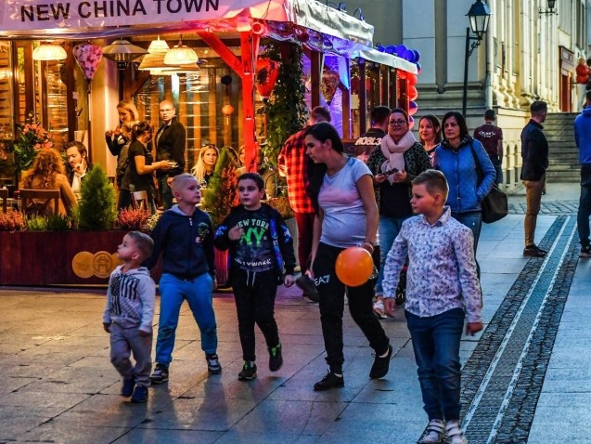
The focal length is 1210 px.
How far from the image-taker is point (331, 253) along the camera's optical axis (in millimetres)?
7855

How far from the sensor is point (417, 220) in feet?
21.8

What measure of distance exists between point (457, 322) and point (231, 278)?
2.20 metres

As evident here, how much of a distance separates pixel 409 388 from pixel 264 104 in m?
6.69

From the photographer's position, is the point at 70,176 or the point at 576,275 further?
the point at 70,176

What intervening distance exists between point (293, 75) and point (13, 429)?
25.5ft

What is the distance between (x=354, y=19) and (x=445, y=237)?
29.1 feet

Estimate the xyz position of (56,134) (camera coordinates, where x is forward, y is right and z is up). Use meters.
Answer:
(17.48, -3.47, 1.27)

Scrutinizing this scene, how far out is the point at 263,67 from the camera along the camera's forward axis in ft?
45.7

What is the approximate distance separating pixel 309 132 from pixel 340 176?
1.13ft

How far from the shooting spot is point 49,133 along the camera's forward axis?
17185mm

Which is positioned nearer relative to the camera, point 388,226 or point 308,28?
point 388,226

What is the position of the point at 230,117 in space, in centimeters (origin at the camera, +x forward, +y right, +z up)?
(1871, -101, 162)

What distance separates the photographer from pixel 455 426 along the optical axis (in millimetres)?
6468

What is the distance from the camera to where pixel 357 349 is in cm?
912

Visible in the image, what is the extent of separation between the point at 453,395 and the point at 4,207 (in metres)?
9.60

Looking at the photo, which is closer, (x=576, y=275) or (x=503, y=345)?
(x=503, y=345)

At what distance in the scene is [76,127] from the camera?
17.7m

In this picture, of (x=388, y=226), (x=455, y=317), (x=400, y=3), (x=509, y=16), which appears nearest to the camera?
(x=455, y=317)

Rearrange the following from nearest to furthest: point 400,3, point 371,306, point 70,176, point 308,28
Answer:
1. point 371,306
2. point 308,28
3. point 70,176
4. point 400,3

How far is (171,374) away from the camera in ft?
27.5

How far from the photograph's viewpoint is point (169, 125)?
14882 mm

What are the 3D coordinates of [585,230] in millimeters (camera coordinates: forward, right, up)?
(14587, 3500, -106)
